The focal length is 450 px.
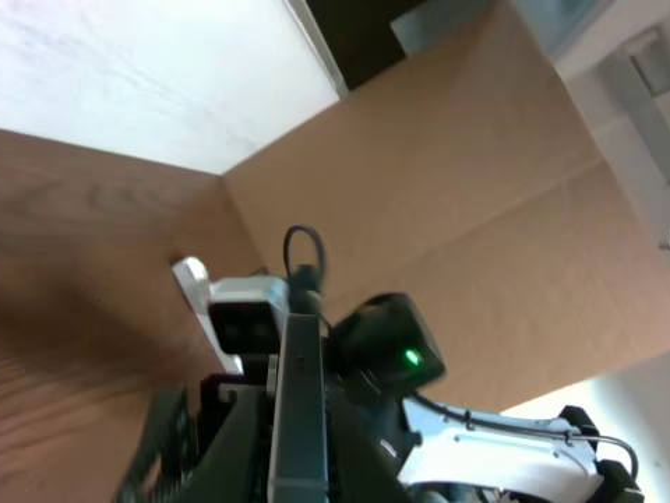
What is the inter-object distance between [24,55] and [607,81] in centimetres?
341.5

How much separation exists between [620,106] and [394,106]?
104.61 inches

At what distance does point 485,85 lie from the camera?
0.996m

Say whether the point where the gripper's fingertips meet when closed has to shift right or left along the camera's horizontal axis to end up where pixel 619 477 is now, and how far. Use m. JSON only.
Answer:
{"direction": "right", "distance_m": 0.241}

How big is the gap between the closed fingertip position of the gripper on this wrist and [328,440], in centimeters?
2.4

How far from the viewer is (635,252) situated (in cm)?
96.6

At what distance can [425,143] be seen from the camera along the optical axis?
3.386 feet

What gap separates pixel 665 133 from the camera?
9.225 feet

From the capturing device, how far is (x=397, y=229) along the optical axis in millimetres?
1059

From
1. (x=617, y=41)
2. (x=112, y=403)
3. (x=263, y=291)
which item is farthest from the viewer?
(x=617, y=41)

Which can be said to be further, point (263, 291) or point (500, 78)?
point (500, 78)

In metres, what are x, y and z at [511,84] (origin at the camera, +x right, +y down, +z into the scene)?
(0.369, -0.352, 0.985)

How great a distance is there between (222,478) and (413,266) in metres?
1.015

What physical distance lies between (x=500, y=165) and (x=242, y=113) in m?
0.558

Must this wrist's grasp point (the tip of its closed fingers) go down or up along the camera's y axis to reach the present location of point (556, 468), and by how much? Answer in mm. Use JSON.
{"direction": "down", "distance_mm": 147}

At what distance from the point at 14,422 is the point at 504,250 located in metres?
0.927

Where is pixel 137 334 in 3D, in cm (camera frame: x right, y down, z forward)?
(-25.4, 10.6, 56.1)

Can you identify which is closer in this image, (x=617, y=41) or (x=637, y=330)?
(x=637, y=330)

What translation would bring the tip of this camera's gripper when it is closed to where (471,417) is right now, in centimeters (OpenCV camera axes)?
(12.7, 11.1, 31.2)

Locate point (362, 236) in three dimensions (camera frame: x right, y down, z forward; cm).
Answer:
(6.1, -3.5, 107.7)

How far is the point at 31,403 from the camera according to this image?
0.381m

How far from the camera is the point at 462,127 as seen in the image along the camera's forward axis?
3.322ft

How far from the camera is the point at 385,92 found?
104.3cm

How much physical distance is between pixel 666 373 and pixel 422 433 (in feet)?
10.548

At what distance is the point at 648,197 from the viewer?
9.980ft

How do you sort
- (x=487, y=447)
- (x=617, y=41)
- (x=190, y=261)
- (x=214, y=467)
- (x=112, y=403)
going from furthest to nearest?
(x=617, y=41) → (x=190, y=261) → (x=112, y=403) → (x=487, y=447) → (x=214, y=467)

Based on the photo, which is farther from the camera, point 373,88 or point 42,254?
point 373,88
